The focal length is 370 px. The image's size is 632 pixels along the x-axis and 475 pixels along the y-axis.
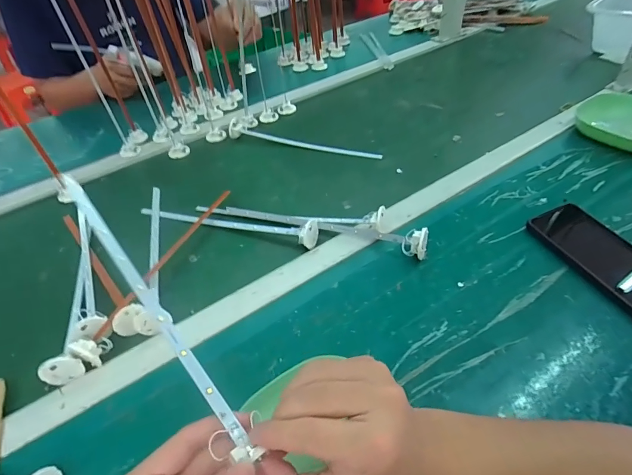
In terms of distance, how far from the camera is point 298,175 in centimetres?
62.0

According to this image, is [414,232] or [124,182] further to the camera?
[124,182]

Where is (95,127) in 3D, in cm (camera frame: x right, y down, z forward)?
(-47.1, -23.3, 79.5)

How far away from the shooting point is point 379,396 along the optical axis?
218mm

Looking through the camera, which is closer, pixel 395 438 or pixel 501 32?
pixel 395 438

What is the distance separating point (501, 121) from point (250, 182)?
0.475m

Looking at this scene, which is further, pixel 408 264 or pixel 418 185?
pixel 418 185

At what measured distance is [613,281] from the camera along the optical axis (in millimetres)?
450

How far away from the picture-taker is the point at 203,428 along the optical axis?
9.73 inches

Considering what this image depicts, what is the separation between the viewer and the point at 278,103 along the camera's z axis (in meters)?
0.787

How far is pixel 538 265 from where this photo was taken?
441 millimetres

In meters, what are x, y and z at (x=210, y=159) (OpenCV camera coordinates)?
(-0.197, -0.147, 0.700)

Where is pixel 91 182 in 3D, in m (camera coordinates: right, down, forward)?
(-0.397, -0.097, 0.659)

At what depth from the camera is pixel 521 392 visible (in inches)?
13.52

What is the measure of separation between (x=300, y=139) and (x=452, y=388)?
1.698 ft

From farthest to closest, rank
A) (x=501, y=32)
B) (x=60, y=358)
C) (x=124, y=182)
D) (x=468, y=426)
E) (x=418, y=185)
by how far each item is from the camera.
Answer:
(x=501, y=32) > (x=124, y=182) > (x=418, y=185) > (x=60, y=358) > (x=468, y=426)

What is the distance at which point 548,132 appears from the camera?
2.117 feet

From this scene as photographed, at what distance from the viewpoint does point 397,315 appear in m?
0.408

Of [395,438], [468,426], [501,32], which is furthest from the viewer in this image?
[501,32]

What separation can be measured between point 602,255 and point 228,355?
45.9 centimetres

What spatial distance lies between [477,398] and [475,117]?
1.833ft

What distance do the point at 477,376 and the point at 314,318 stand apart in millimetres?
172

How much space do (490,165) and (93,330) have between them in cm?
58.0
